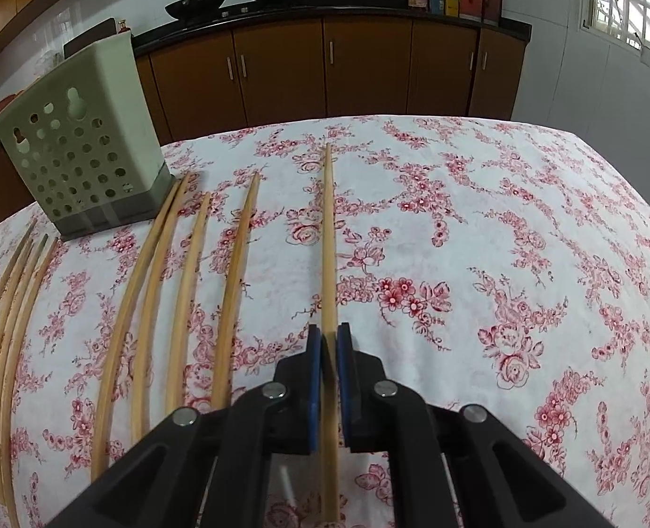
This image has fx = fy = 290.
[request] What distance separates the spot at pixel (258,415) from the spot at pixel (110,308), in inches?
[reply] Roughly 5.5 inches.
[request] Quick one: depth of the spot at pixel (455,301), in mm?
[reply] The camera is 140 millimeters from the spot at pixel (455,301).
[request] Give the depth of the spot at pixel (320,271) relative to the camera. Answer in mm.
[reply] 157 millimeters.
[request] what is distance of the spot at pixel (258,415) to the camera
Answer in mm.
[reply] The spot at pixel (258,415) sits about 65 millimeters away.
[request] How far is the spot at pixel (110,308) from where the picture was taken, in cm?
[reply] Estimated at 14.3 centimeters.
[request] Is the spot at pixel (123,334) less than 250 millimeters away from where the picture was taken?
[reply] yes
